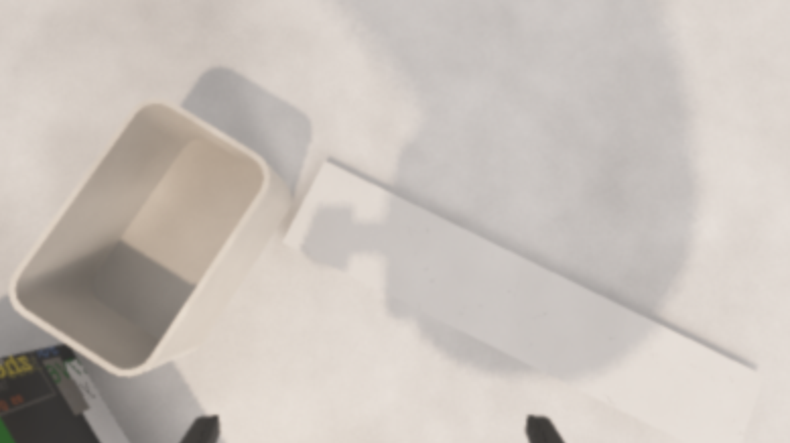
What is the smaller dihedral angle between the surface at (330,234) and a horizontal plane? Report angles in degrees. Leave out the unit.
0
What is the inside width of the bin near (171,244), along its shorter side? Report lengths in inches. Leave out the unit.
1.7
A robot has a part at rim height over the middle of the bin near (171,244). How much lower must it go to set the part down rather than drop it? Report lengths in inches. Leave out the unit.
1.5
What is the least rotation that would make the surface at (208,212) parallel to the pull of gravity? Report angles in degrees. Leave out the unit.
90
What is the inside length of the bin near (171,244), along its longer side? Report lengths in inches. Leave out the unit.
2.6
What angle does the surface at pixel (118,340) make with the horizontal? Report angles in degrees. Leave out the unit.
90
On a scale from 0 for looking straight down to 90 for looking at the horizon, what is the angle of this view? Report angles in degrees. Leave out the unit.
7
